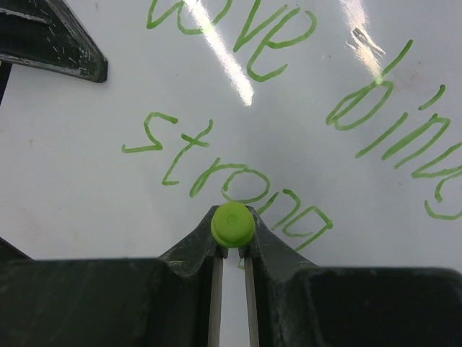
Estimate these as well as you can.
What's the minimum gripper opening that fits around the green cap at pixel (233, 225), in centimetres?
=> Around 1.5 cm across.
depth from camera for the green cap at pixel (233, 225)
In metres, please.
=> That's 0.097 m.
